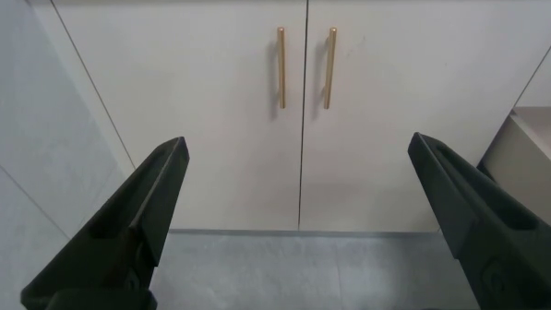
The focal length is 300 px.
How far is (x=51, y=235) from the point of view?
0.50 metres

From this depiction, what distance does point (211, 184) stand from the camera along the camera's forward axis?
0.73 metres

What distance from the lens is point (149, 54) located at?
1.666 ft

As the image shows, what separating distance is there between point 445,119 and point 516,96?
125 millimetres

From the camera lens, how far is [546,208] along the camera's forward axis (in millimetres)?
483

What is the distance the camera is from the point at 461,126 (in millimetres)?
588

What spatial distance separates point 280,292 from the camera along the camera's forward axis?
32.84 inches

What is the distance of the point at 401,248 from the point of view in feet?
3.01

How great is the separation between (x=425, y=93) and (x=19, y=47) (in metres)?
0.67

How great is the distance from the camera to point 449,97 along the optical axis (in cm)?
54.5

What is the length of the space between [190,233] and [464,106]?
0.84m

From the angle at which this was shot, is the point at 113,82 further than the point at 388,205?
No

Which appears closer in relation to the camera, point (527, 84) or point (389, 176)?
point (527, 84)

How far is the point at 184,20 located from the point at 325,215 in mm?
583

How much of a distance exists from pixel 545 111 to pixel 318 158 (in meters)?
0.45

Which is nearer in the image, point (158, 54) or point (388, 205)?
point (158, 54)

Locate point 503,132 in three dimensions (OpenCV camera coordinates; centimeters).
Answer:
(45.9, -4.6, 58.8)

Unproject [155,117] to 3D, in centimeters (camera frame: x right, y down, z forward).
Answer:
(-24.5, -7.5, 59.9)

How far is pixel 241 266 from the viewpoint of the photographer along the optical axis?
891mm

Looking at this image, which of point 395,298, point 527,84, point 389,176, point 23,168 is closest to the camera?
point 23,168

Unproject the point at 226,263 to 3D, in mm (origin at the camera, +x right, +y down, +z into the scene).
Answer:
(-153, 333, 899)

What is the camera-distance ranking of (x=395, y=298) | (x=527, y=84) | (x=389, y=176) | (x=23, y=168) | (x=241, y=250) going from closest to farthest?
1. (x=23, y=168)
2. (x=527, y=84)
3. (x=389, y=176)
4. (x=395, y=298)
5. (x=241, y=250)

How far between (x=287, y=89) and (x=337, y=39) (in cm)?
12.3
